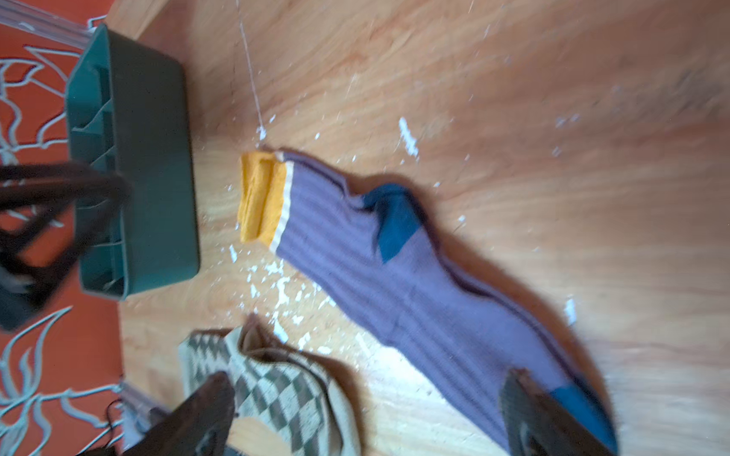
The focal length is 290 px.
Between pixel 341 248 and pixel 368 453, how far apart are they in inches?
6.31

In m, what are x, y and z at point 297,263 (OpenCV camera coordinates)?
(-0.062, 0.030, 0.265)

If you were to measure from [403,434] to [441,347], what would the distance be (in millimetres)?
83

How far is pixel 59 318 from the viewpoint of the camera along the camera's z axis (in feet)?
1.965

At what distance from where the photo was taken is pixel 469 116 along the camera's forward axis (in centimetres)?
17.8

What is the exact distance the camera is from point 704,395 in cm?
12.7

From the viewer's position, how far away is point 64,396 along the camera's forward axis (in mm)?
603

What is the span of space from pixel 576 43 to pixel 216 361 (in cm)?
44.1

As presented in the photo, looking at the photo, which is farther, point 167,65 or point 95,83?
point 95,83

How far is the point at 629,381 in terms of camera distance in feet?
0.464

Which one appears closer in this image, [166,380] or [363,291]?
[363,291]

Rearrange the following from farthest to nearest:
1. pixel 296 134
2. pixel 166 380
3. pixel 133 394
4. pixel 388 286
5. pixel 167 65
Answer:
pixel 133 394 → pixel 166 380 → pixel 167 65 → pixel 296 134 → pixel 388 286

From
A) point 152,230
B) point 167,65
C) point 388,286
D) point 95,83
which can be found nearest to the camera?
point 388,286

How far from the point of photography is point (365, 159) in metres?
0.227

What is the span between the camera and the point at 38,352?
57.6cm

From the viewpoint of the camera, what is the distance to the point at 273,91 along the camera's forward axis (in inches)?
11.33

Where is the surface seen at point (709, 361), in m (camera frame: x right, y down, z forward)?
(0.150, 0.054, 0.125)

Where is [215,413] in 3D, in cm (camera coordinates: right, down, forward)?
(-4.3, 5.0, 8.5)

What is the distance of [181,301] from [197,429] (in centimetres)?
43.9

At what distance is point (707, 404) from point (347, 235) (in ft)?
0.668

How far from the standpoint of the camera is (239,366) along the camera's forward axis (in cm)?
32.1

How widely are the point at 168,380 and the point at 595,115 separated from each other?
0.634m

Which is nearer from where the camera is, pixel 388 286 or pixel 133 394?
pixel 388 286
